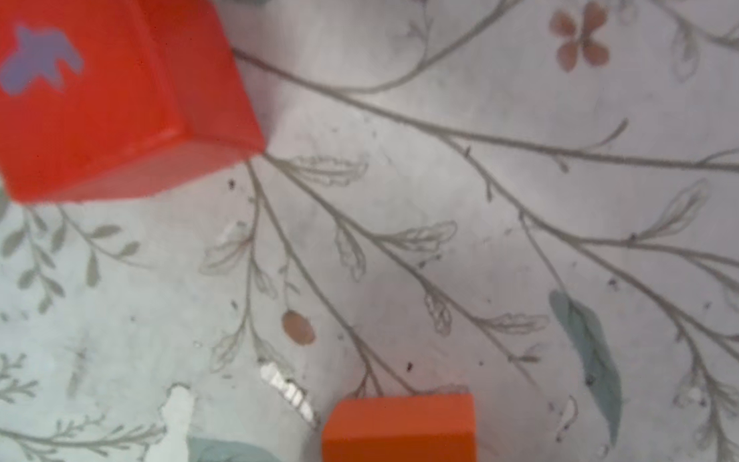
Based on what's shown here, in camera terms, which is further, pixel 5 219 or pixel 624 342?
pixel 5 219

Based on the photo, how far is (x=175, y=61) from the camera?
7.6 cm

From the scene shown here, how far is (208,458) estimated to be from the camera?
10.9 centimetres

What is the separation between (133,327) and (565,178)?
10.0 centimetres

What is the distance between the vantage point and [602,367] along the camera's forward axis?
90 mm

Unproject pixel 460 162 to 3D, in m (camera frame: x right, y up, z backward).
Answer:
(0.019, 0.013, -0.092)

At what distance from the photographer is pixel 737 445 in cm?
8.5

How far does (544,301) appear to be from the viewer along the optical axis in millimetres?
91

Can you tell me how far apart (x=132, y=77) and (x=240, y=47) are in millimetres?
30

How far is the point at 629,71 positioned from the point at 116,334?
0.402 ft

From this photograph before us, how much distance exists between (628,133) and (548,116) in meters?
0.017

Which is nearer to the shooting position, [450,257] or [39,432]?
[450,257]

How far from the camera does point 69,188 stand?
0.257 ft

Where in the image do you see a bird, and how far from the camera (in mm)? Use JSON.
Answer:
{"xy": [38, 60], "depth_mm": 75}

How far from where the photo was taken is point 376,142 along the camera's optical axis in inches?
3.75

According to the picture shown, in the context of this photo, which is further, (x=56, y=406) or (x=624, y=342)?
(x=56, y=406)

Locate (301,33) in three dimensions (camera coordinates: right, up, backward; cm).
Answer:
(-1.2, 3.6, -9.6)

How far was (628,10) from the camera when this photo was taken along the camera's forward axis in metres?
0.084
